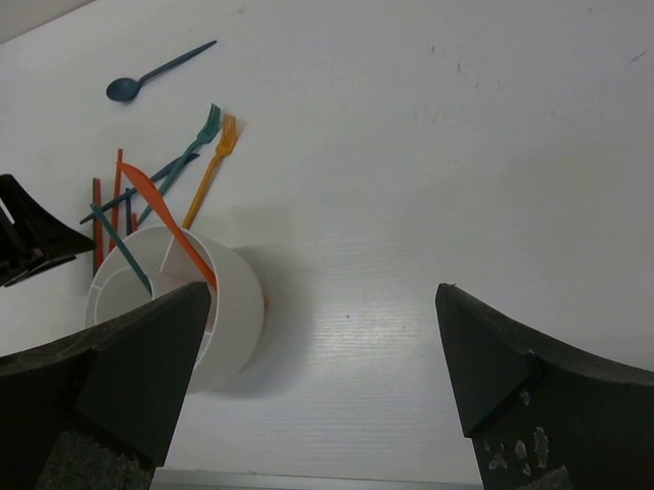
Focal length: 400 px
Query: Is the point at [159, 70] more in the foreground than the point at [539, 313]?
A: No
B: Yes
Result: A: No
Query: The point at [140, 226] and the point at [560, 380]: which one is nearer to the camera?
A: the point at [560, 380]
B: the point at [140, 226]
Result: A: the point at [560, 380]
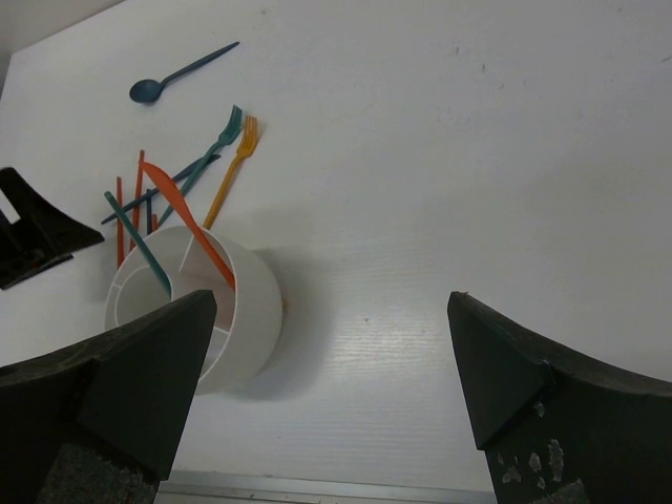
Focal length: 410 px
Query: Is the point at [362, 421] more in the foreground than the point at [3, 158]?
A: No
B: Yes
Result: B: Yes
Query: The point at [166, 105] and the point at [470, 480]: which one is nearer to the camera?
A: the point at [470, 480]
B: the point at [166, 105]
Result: A: the point at [470, 480]
